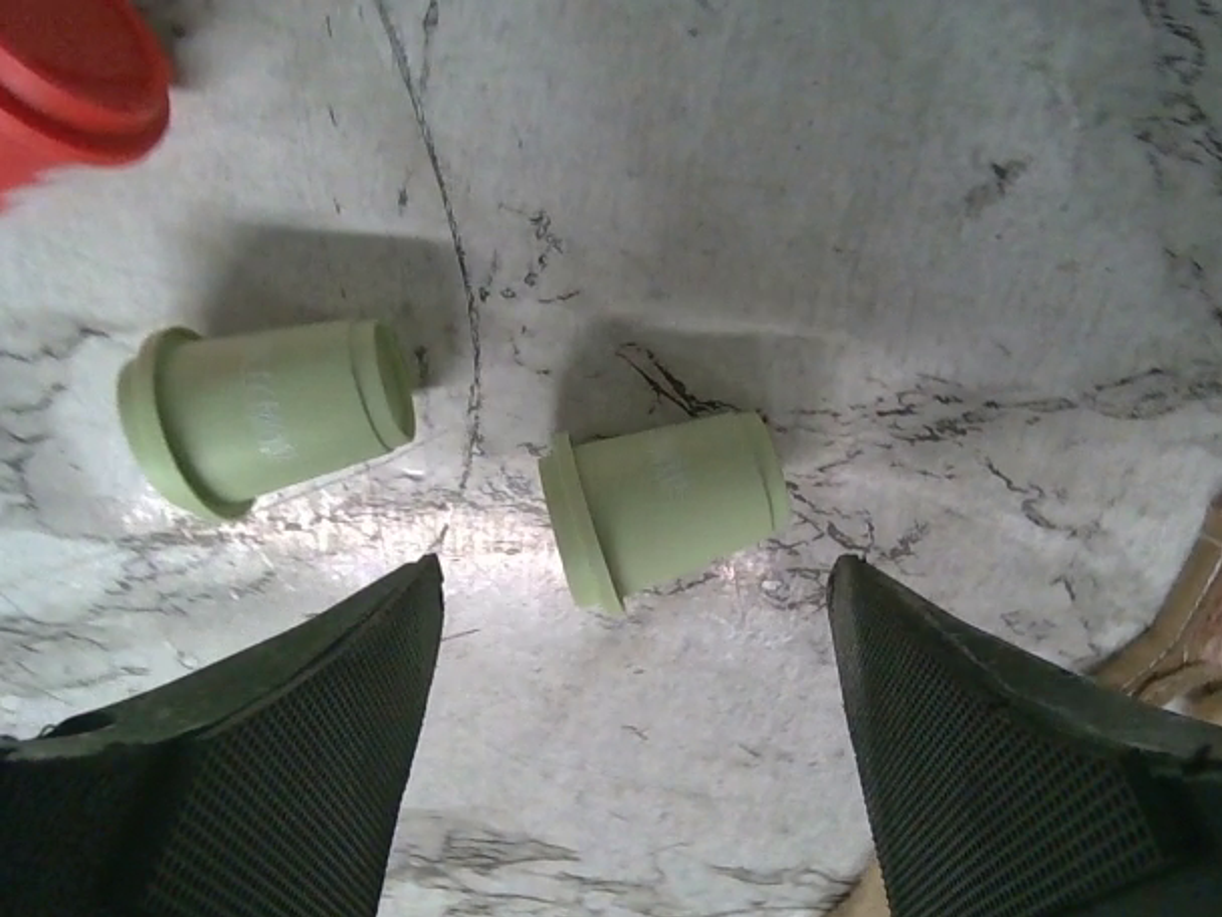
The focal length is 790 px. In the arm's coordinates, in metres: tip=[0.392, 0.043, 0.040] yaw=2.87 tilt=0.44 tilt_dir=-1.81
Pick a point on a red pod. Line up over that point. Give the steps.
Red pod: at (83, 61)
Where the gripper would land: (617, 583)
Offset right in the picture ≈ -0.076 m
Offset up in the picture ≈ 0.088 m
Picture right, in the arm's axes = (cos(yaw), sin(yaw)) = (cos(2.87), sin(2.87)) = (-0.963, 0.268)
Picture up, in the arm's axes = (-sin(yaw), cos(yaw)) = (-0.268, -0.963)
Move = offset right · picture right + offset up · picture up = -0.076 · (-0.963, 0.268) + 0.088 · (-0.268, -0.963) = (0.050, -0.105) m
New position = tip + move = (0.392, 0.043) + (0.050, -0.105) = (0.442, -0.062) m
Distance to move = √(0.050² + (-0.105)²) = 0.116 m
Lined up to begin with (within 0.02 m)? 0.116 ≥ 0.02, so no
